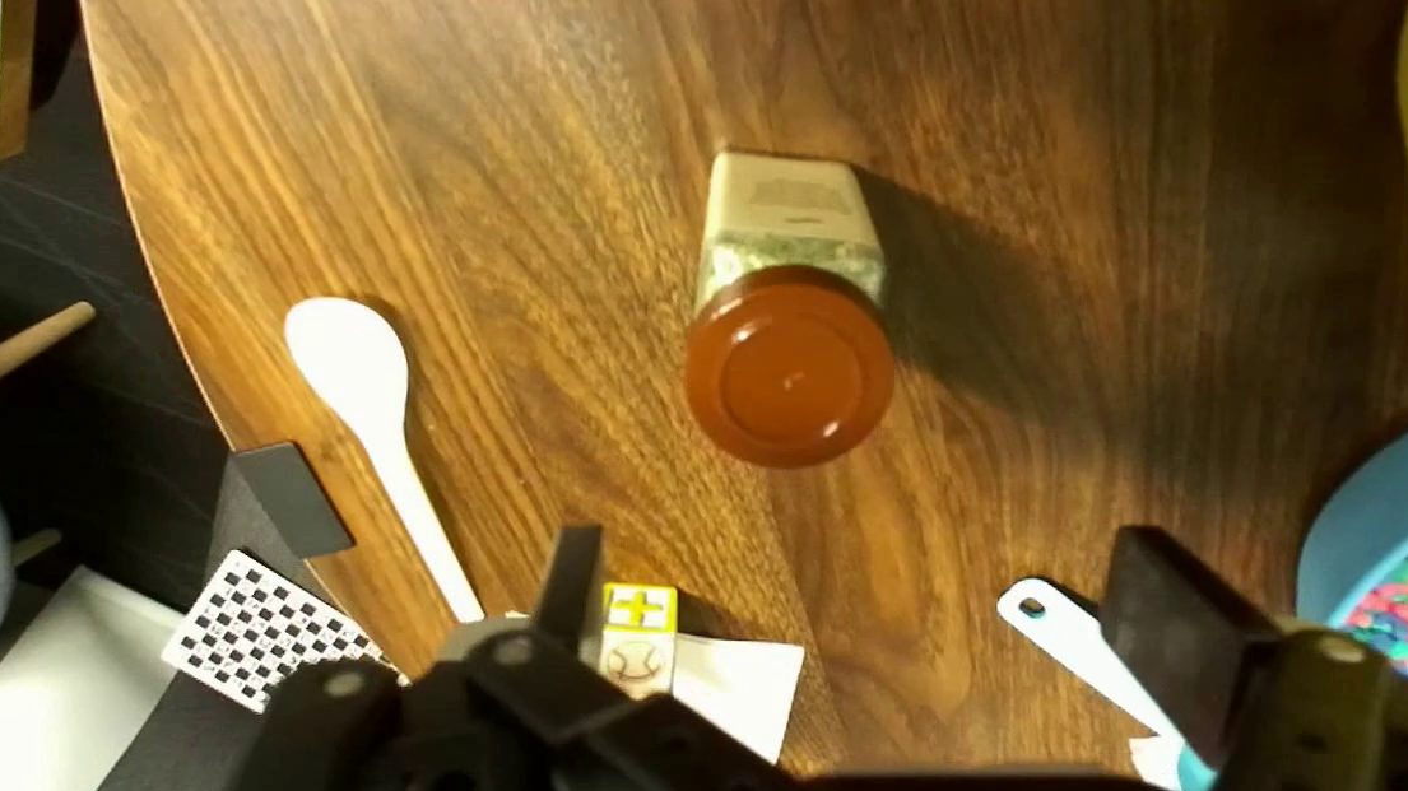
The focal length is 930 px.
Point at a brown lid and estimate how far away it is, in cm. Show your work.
Pixel: (791, 367)
Endpoints: (790, 266), (790, 466)
Size in the image = 466 − 266 = 200 px
Actual size ≈ 4.3 cm
Depth = focal length × actual size / size in the image = 930 × 4.3 / 200 = 20.0 cm
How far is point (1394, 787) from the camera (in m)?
0.11
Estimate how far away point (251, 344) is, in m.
0.32
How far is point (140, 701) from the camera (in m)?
1.81
